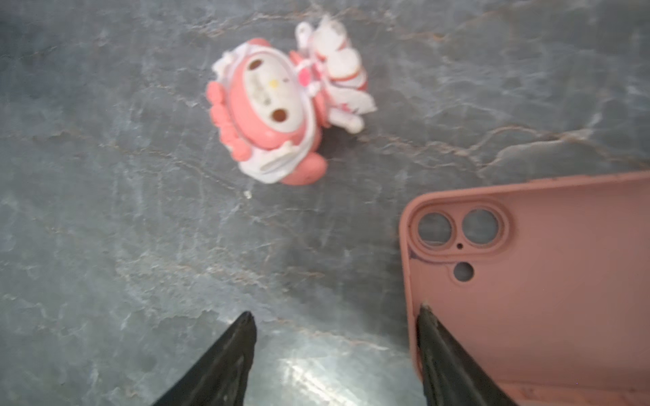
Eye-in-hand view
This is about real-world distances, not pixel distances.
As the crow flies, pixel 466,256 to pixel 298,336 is eighty-four millimetres.
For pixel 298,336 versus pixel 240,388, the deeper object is pixel 298,336.
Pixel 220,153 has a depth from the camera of one hundred twenty-six millimetres.
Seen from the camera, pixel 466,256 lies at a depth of ninety-four millimetres.
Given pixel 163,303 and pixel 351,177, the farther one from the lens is pixel 163,303.
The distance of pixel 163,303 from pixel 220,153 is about eighty-nine millimetres.
